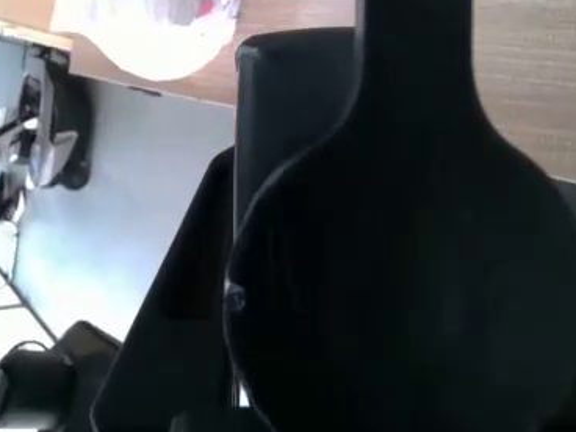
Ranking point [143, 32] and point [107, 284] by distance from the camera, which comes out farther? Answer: point [107, 284]
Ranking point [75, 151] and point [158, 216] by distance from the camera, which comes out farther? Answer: point [75, 151]
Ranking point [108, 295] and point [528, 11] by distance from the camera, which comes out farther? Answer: point [108, 295]
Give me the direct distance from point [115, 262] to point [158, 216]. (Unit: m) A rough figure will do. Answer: 0.4
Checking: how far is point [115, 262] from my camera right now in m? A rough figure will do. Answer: 2.3
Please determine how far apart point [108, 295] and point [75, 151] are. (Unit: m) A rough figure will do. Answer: 0.7
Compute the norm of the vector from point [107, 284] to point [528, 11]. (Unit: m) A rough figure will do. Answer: 2.2
